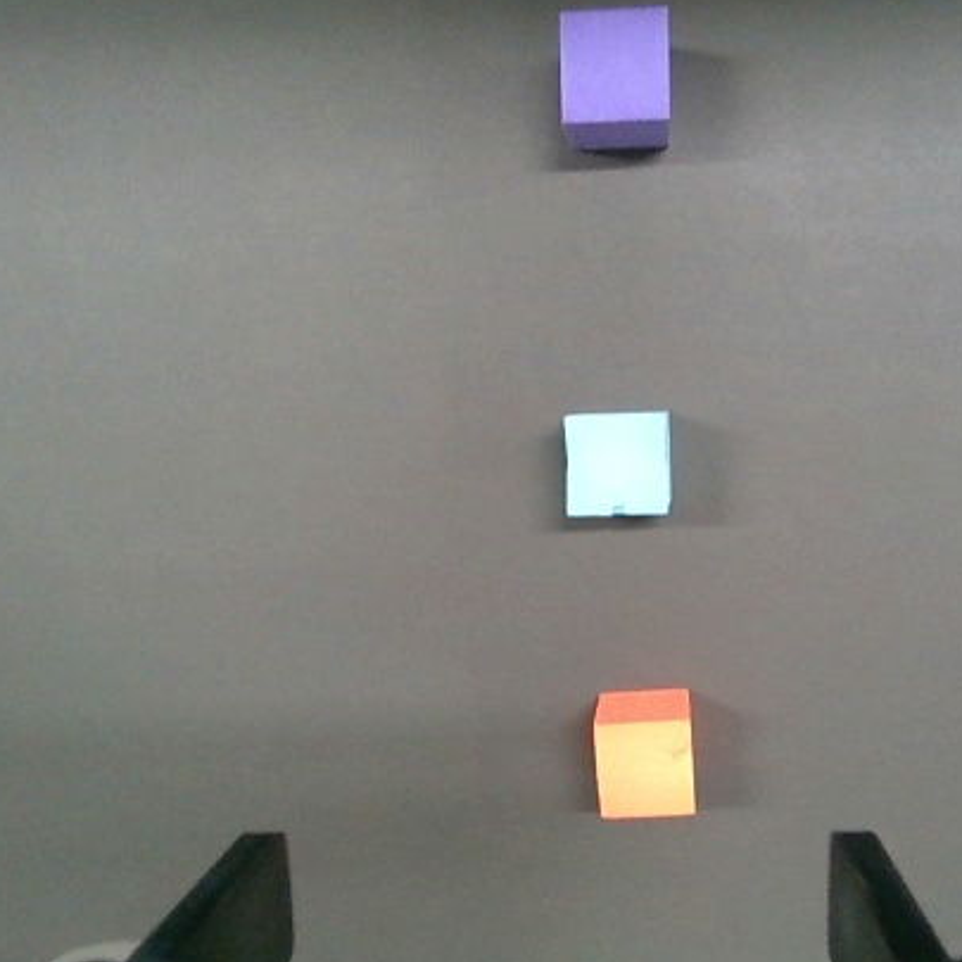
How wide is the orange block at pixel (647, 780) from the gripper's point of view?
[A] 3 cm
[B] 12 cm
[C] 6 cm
C
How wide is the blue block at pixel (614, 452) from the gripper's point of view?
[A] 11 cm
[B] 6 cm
B
